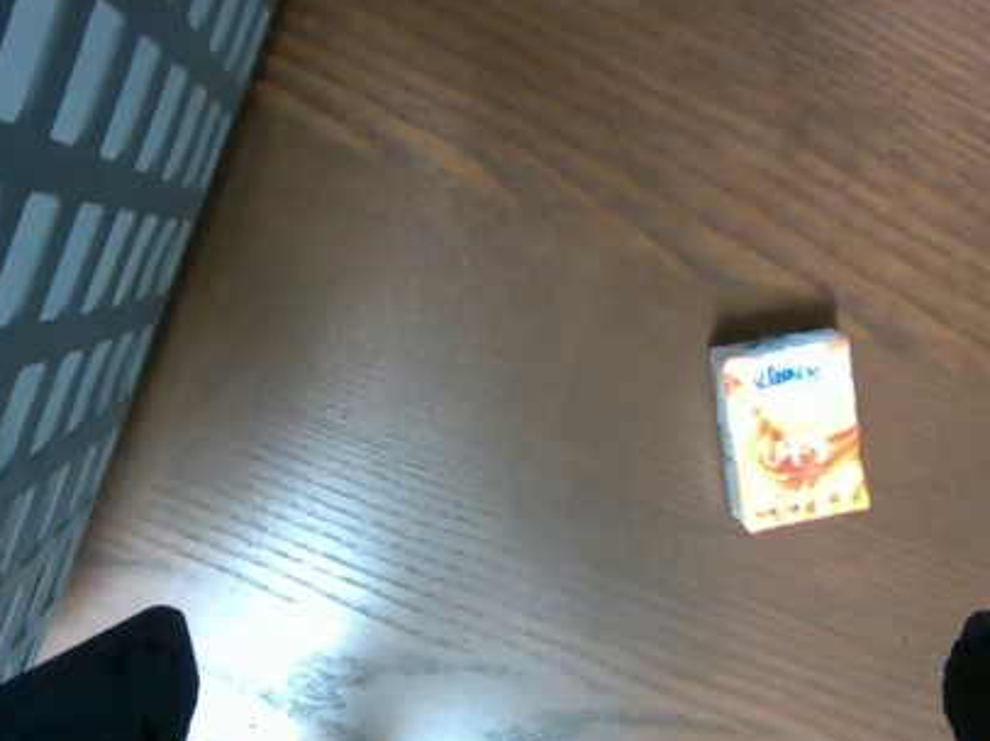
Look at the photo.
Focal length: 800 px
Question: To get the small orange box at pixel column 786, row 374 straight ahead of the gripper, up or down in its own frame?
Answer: Down

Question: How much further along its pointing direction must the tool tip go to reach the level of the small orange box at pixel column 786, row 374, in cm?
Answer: 21.0cm

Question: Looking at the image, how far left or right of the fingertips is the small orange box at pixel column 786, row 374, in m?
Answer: Right: 0.087m

